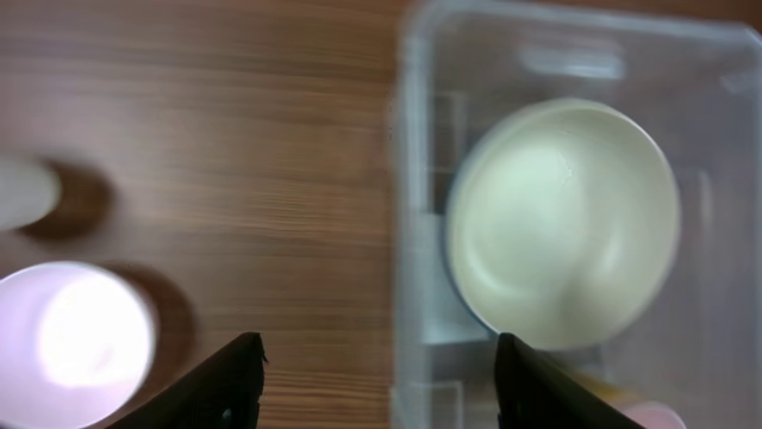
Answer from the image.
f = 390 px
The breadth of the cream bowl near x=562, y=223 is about 8.1 in.
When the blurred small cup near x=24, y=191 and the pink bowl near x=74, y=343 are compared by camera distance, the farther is the pink bowl.
